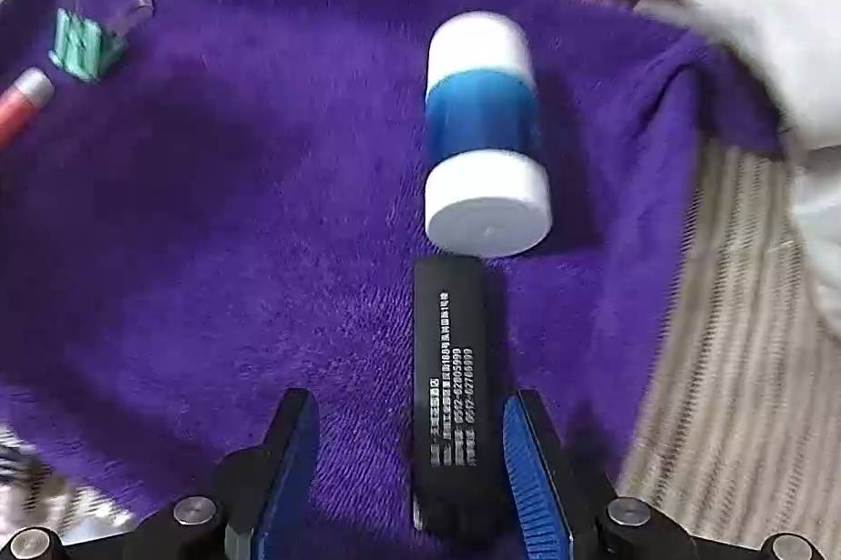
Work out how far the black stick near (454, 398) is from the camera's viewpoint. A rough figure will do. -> approx. 14 cm
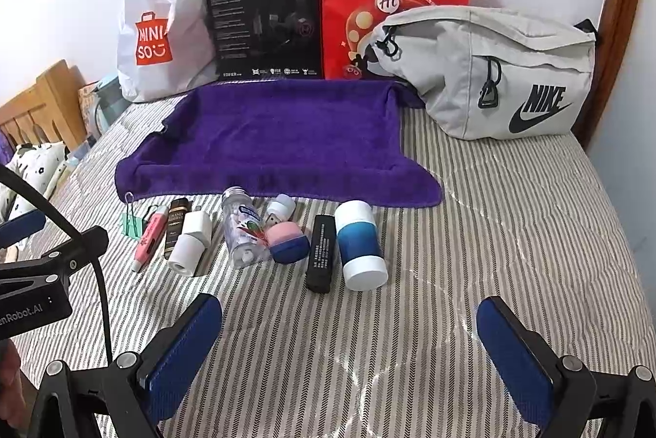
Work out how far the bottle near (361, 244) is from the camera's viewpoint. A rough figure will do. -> approx. 24 cm
